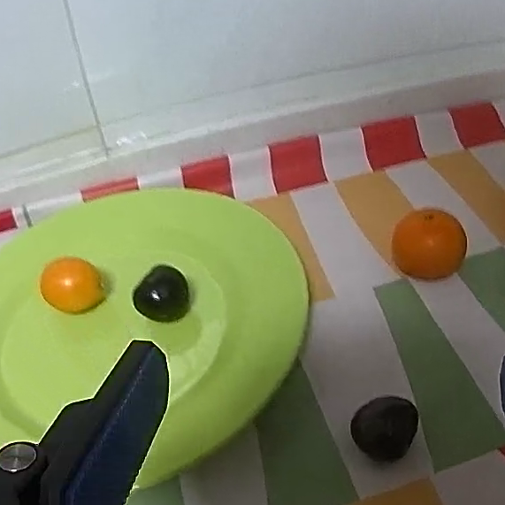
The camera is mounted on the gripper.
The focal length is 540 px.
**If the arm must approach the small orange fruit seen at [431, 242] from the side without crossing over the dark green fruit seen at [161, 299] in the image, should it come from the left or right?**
right

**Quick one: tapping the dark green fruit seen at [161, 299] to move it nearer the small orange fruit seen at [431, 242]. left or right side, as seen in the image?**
left

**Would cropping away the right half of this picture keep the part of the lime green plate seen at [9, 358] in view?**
yes

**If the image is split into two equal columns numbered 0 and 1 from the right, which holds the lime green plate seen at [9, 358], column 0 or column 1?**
column 1

